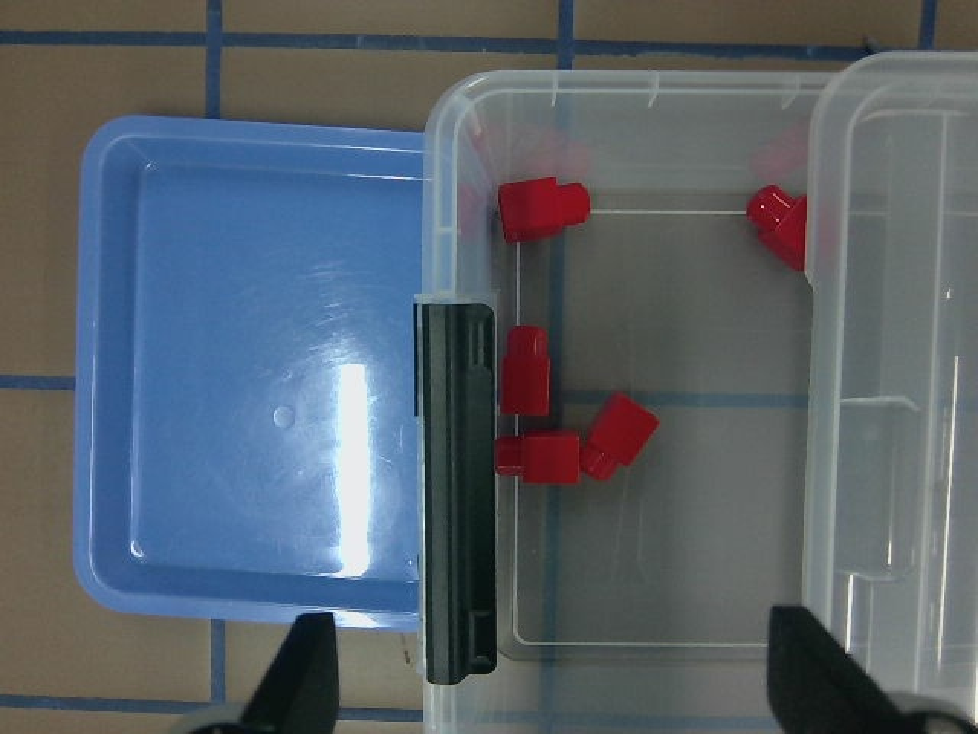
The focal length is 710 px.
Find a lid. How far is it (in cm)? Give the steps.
Location: (249, 268)
Endpoints: (245, 618), (254, 124)
Size in the image = sqrt((254 - 245)**2 + (618 - 124)**2) = 494 px
True size ~ 32.3 cm
Depth = focal length * true size / size in the image = 710 * 32.3 / 494 = 46.4 cm
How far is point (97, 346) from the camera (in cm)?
46.1
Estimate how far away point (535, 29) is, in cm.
47.1
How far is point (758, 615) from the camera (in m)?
0.494
